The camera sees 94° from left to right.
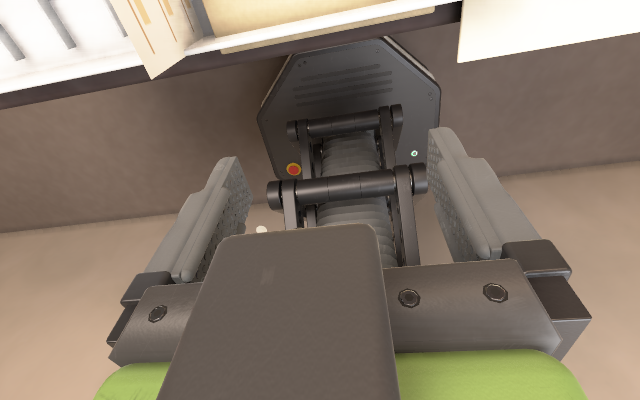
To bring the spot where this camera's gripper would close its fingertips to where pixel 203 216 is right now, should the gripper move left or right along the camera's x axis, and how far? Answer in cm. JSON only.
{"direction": "left", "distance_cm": 5.3}

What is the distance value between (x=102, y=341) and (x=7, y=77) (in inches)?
37.66

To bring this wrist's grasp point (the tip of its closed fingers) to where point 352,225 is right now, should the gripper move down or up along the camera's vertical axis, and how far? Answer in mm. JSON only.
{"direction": "down", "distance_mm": 22}

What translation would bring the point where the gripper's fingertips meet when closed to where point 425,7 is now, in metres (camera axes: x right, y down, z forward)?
(0.076, -0.133, 0.079)

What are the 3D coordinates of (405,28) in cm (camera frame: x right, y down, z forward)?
(8.5, -17.0, 29.9)

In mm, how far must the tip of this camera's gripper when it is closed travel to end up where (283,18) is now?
189

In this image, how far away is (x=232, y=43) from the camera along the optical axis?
0.258m

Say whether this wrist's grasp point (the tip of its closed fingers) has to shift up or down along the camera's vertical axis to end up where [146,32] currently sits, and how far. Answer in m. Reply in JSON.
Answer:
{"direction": "up", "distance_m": 0.104}

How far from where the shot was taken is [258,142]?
1204 mm

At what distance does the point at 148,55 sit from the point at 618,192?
4.788 feet

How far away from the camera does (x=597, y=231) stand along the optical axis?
0.963 metres

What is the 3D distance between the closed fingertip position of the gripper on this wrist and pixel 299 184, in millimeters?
343

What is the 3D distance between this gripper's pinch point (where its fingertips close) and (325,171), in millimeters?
562

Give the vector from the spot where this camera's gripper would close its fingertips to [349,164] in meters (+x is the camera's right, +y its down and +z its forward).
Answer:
(0.062, -0.065, 0.545)

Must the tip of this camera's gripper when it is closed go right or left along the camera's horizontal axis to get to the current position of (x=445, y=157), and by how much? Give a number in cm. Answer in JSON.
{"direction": "right", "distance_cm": 4.4}

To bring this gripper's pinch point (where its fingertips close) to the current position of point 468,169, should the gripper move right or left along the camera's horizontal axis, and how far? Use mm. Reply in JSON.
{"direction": "right", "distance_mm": 48}

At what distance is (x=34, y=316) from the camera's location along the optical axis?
1.129 metres

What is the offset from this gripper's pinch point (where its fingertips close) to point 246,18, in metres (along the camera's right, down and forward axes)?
(-0.073, -0.146, 0.115)

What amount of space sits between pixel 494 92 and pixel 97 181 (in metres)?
1.675

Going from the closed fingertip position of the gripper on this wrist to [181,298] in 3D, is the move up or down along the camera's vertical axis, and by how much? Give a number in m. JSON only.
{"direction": "down", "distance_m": 0.043}
